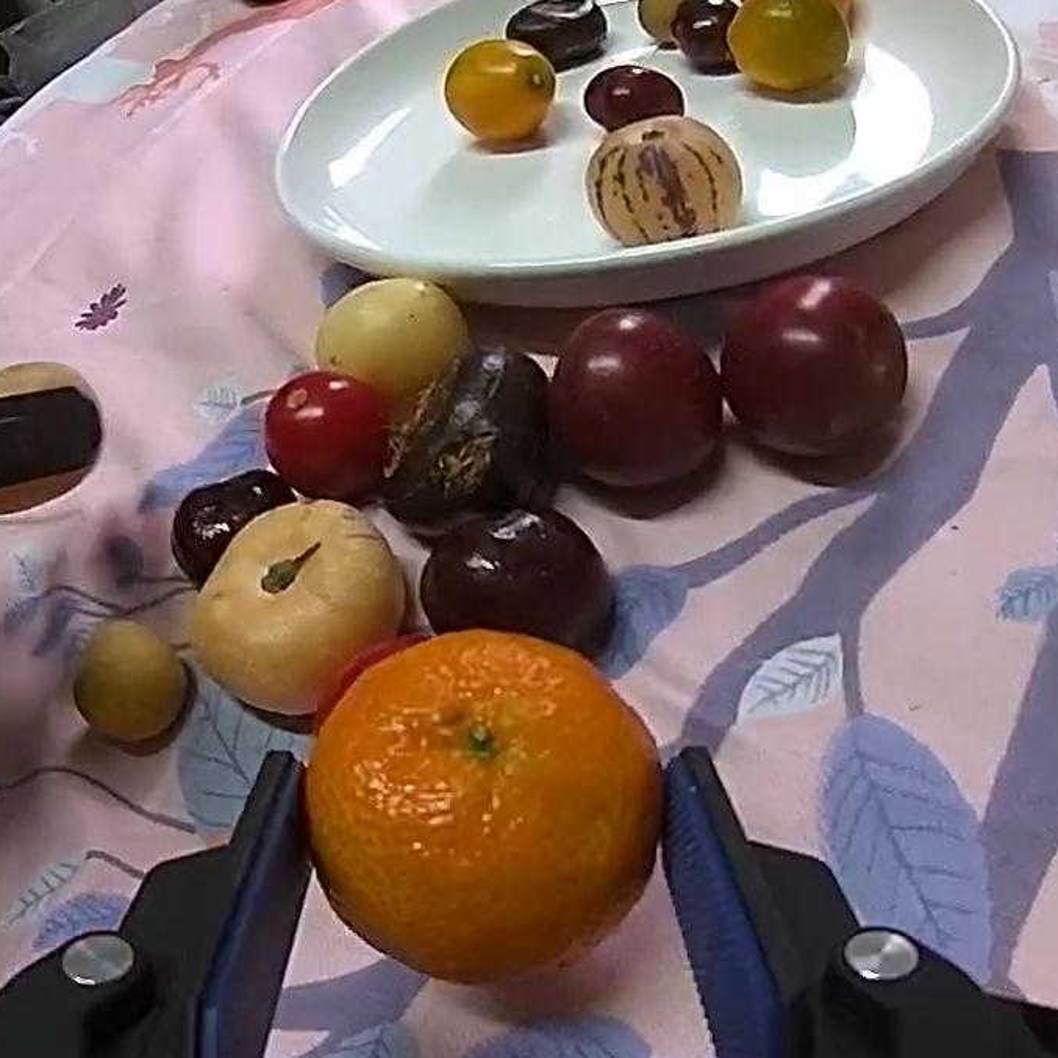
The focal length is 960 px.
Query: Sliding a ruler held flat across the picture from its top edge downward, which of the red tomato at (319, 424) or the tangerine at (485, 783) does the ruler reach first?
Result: the red tomato
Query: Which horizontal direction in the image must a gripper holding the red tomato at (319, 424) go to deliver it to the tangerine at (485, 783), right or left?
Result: right
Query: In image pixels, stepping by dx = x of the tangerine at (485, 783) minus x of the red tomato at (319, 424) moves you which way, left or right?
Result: right
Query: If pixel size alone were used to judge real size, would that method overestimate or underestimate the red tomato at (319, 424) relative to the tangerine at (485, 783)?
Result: underestimate
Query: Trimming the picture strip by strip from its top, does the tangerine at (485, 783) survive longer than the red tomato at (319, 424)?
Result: yes
